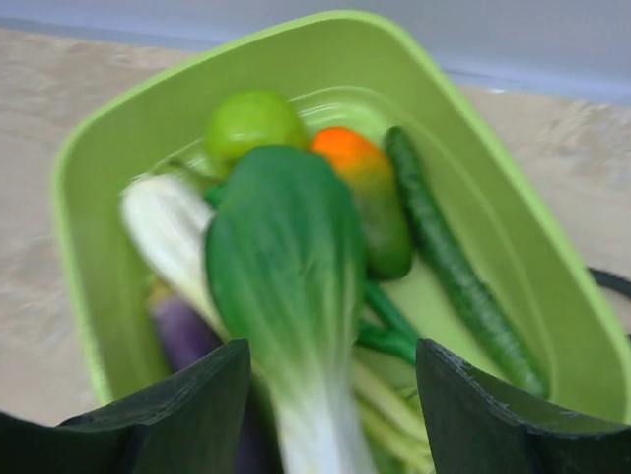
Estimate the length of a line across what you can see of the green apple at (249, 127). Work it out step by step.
Physical span ≈ 7.2 cm
Opposite edges: (204, 143), (296, 112)
Span in the image = √((296 - 204)² + (143 - 112)²) = 97 px
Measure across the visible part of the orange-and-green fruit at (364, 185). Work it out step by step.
Physical span ≈ 11.8 cm
Opposite edges: (336, 127), (406, 273)
Span in the image = √((406 - 336)² + (273 - 127)²) = 162 px
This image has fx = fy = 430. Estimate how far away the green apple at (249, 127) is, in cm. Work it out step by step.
Depth = focal length × physical span / span in the image = 430 × 7.2 / 97 = 31.9 cm
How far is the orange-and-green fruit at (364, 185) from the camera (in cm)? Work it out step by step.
Depth = focal length × physical span / span in the image = 430 × 11.8 / 162 = 31.3 cm
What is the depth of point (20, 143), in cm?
39.7
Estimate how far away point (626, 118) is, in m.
0.367
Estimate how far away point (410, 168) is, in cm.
32.6
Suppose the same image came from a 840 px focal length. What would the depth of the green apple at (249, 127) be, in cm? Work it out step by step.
Depth = focal length × physical span / span in the image = 840 × 7.2 / 97 = 62.4 cm
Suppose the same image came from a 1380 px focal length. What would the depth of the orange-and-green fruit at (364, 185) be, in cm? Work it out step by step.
Depth = focal length × physical span / span in the image = 1380 × 11.8 / 162 = 100.5 cm
